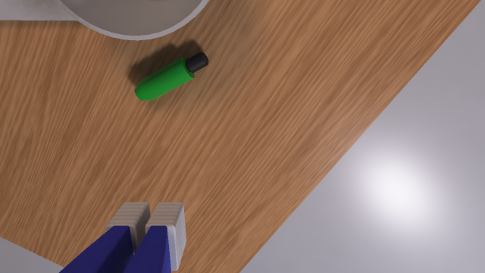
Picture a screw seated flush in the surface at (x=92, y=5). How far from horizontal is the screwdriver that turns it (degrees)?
19 deg
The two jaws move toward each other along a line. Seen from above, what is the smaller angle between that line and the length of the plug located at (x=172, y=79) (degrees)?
28 deg
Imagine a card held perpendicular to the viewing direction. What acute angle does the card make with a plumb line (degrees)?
67 deg
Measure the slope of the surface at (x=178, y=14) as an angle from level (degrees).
67 deg
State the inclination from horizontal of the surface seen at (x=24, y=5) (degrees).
0 deg
